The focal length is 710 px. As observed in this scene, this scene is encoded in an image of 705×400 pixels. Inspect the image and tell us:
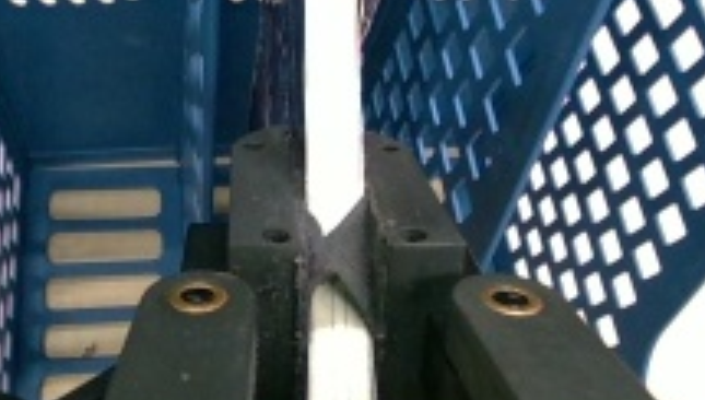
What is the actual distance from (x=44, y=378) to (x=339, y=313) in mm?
291

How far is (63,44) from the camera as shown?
0.276m

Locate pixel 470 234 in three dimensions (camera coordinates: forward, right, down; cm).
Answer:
(22.6, 3.5, 1.0)

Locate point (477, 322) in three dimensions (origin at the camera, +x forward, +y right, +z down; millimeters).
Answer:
(73, 12, 12)

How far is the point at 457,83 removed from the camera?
0.230 m

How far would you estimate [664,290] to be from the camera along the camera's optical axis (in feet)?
0.901

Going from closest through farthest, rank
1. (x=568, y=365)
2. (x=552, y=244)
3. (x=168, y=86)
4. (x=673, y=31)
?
(x=568, y=365), (x=673, y=31), (x=168, y=86), (x=552, y=244)

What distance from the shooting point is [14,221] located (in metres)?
0.322

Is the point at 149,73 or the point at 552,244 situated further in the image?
the point at 552,244

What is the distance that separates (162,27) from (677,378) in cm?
31.8

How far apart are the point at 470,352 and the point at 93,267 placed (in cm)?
31.4

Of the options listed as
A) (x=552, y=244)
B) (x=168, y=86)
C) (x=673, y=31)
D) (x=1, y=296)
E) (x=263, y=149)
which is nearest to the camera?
(x=263, y=149)

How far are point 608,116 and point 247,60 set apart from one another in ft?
0.493

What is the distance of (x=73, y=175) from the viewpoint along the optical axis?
366 millimetres

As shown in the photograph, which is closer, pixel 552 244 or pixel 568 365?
pixel 568 365

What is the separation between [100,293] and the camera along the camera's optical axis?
0.347 meters

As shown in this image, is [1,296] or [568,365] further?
[1,296]

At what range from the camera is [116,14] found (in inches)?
10.50

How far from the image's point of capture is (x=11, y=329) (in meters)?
0.308

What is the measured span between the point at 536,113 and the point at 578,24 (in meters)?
0.027

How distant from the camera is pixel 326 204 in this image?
0.293 feet

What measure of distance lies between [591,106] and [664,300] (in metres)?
0.089

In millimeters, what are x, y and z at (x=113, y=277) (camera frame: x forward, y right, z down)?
(352, -122, 39)
